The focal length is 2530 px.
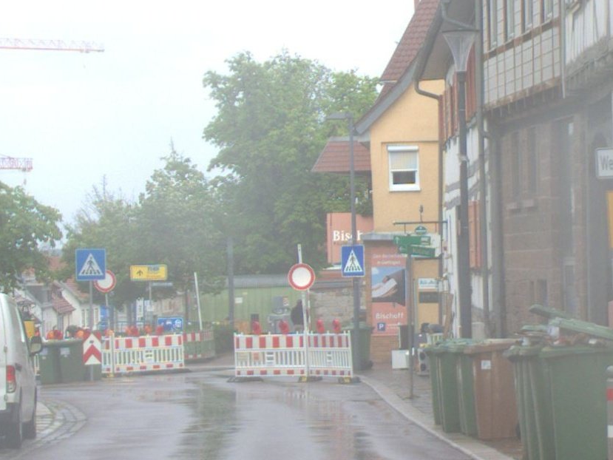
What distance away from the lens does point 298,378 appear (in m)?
56.1

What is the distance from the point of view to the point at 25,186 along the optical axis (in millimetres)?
65317

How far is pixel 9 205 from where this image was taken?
64.5 m

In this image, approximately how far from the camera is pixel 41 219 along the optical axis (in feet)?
211

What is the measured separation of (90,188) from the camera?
61.4m

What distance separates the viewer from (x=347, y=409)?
5493 centimetres

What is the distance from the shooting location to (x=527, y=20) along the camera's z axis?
1636 inches
